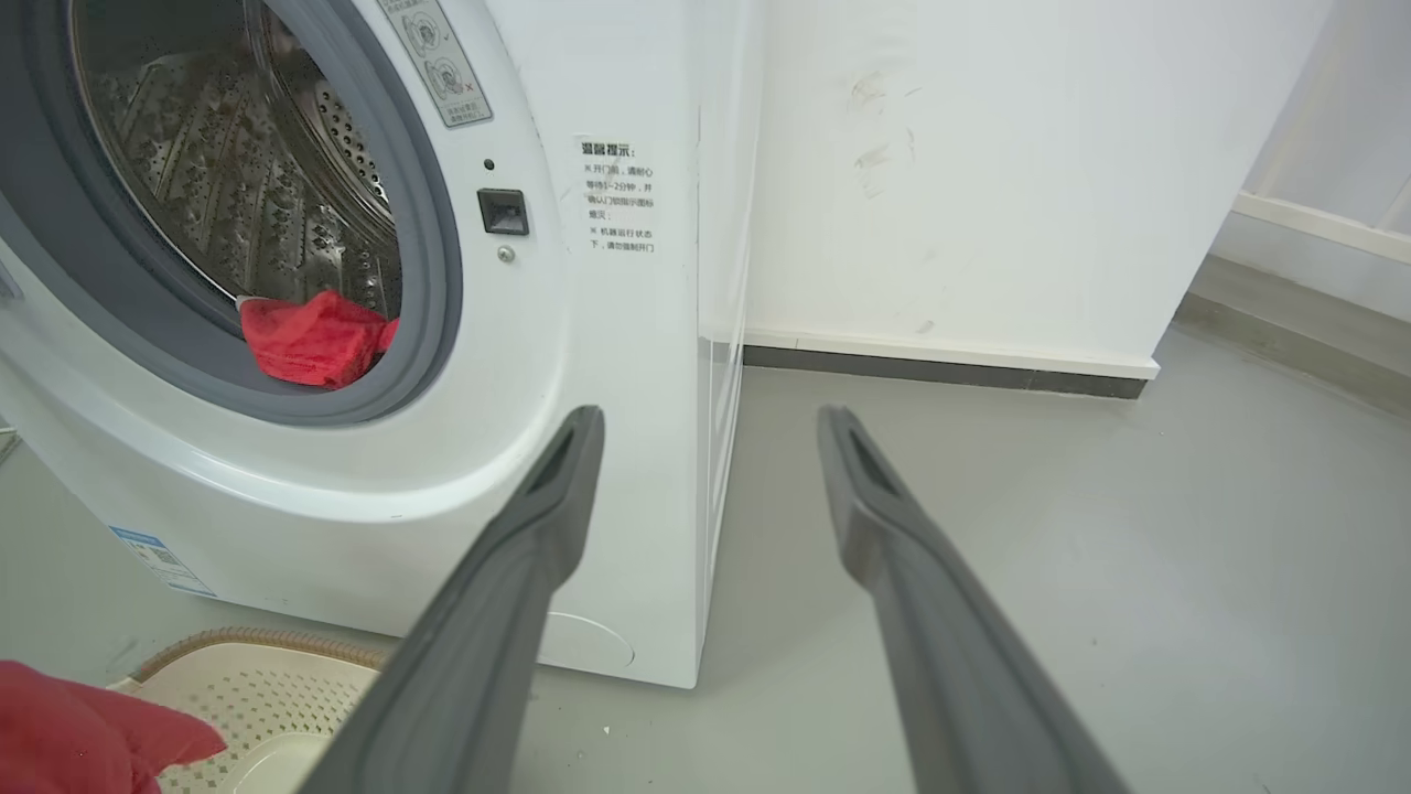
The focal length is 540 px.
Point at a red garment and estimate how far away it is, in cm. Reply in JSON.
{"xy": [315, 340], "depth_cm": 39.5}
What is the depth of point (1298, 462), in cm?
78.8
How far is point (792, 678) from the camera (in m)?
0.562
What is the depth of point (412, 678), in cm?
6.0
